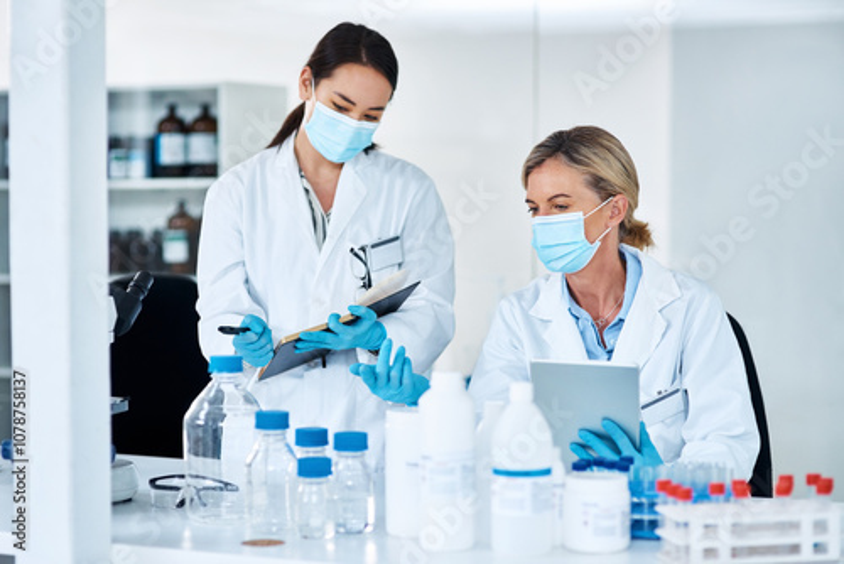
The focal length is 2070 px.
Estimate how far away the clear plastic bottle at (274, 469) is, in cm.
268.5
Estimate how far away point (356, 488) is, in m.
2.67
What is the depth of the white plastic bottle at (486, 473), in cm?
259.8
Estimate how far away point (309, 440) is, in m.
2.61
